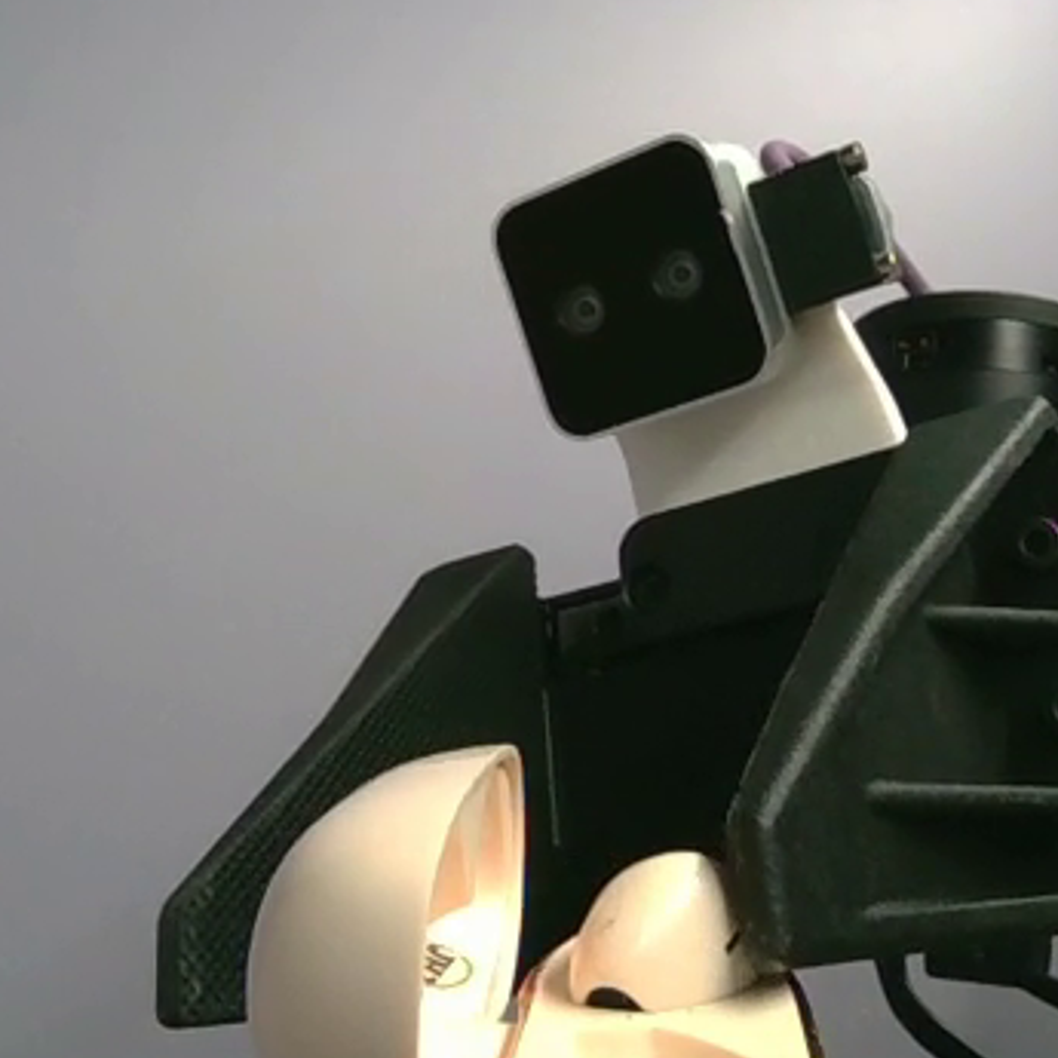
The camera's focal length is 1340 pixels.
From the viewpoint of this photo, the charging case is 103 millimetres away.
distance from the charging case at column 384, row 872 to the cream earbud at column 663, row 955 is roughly 24 millimetres
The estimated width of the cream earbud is 15 millimetres.
